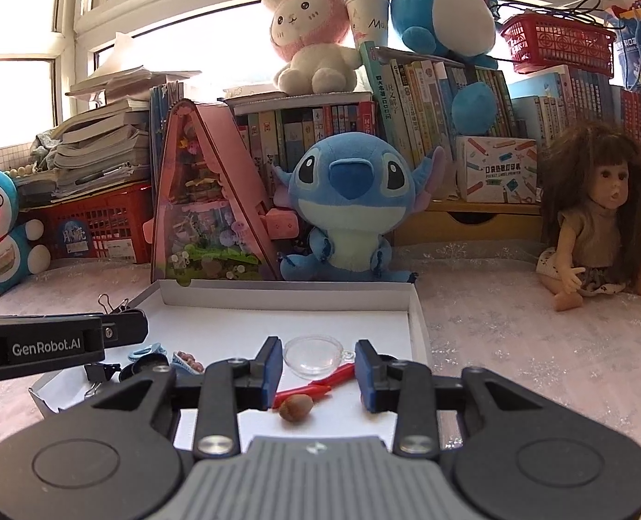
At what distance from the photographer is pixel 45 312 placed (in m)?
0.375

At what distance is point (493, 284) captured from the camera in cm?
39.9

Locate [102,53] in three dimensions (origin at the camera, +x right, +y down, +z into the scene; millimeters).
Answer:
(-580, -554, 659)

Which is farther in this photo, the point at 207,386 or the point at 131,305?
the point at 131,305

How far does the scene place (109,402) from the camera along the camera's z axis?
0.218ft

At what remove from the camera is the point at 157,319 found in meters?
0.360

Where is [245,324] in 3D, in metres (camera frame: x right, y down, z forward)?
(-0.078, 0.067, 0.351)

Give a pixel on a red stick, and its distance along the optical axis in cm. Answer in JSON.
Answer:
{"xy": [317, 390], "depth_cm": 24.2}

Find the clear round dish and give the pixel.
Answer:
(314,356)

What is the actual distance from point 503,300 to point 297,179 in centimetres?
28.1

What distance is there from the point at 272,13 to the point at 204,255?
1.632ft

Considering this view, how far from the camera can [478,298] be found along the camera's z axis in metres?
0.372

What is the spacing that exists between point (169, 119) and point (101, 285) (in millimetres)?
281

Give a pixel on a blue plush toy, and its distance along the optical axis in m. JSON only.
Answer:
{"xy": [345, 205], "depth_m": 0.367}

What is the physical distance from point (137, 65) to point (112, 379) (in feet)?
1.698

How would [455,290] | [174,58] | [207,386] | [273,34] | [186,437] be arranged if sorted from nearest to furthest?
[207,386] < [186,437] < [455,290] < [273,34] < [174,58]

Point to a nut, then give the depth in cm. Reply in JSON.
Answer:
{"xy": [297, 407], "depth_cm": 22.0}

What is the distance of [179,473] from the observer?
0.150 feet

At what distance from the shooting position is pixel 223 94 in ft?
2.005

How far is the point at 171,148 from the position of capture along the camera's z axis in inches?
14.47

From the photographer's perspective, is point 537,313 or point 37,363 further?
point 537,313
